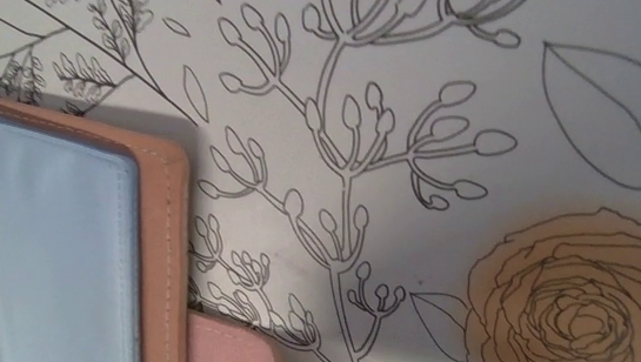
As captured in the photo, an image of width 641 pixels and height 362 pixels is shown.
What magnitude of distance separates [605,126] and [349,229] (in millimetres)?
43

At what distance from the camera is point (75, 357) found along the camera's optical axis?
5.01 inches

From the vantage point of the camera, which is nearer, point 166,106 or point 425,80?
point 425,80

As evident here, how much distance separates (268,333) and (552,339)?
0.056 m

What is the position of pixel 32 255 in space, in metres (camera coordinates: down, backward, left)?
(0.019, -0.123, 0.075)

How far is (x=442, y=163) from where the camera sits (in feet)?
0.282

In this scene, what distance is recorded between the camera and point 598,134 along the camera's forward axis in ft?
0.251

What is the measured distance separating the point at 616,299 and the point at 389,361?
0.134 ft

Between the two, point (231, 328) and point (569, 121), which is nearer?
point (569, 121)

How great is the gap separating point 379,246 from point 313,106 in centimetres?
2.8

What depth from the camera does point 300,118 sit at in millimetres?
93

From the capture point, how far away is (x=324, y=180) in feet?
0.311

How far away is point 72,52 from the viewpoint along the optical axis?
11.0 centimetres

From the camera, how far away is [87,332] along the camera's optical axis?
0.402ft

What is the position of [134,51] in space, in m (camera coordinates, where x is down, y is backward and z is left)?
(-0.027, -0.103, 0.039)

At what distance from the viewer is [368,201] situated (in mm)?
92

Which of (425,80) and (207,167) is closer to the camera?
(425,80)

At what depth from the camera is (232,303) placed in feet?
0.367

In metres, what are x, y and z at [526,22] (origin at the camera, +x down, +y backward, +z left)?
(-0.022, -0.076, -0.029)

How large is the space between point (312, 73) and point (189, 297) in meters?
0.061
